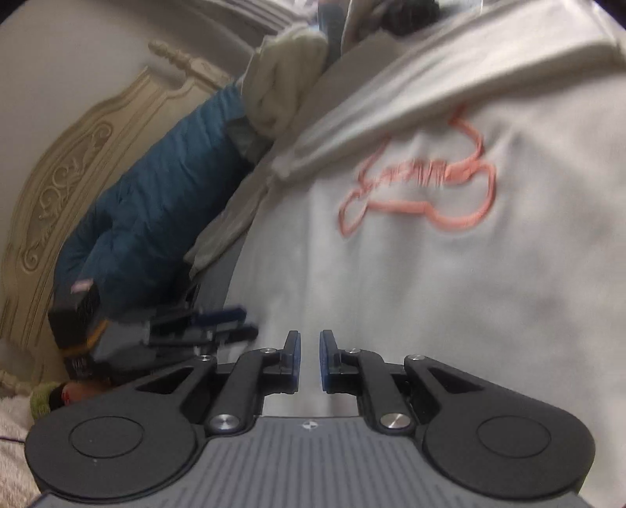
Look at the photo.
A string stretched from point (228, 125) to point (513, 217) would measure 69 centimetres.
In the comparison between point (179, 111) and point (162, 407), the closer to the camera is point (162, 407).
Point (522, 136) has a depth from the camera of 11 centimetres.
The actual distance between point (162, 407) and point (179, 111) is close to 143 centimetres.
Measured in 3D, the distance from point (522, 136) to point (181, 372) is 19 centimetres.
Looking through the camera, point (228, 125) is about 64 centimetres away.
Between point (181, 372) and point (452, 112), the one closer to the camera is point (181, 372).
